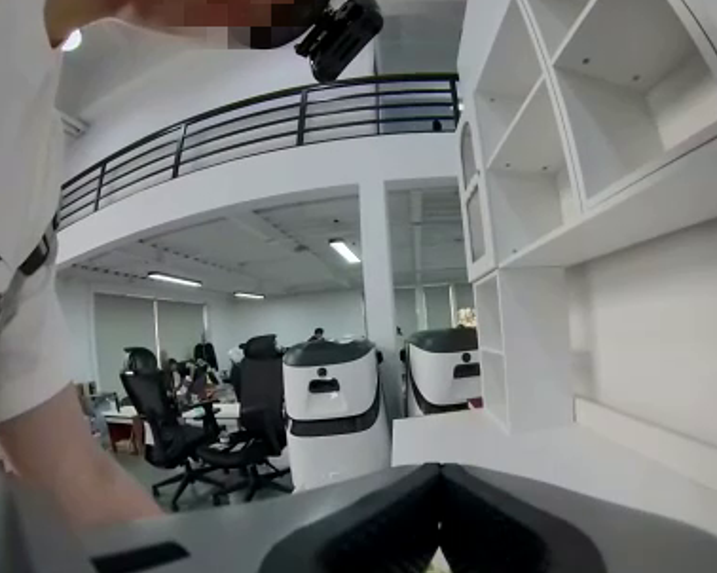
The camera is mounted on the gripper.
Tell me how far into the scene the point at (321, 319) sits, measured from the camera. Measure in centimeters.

Approximately 549.9 centimeters.

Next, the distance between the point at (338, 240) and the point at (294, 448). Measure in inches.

approx 103.6 inches

